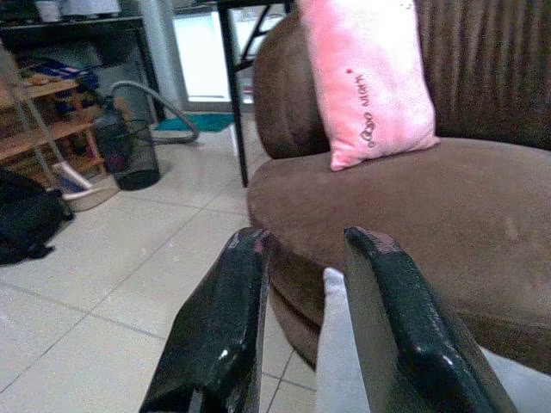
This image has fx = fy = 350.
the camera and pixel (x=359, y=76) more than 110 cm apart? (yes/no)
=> no
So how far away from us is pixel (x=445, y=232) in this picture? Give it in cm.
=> 47.1 cm
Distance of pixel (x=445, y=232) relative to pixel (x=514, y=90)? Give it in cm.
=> 44.0 cm
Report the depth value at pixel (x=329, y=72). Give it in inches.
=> 24.7 in
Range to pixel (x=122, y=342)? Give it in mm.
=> 832 mm
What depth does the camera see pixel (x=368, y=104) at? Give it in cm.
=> 60.9 cm
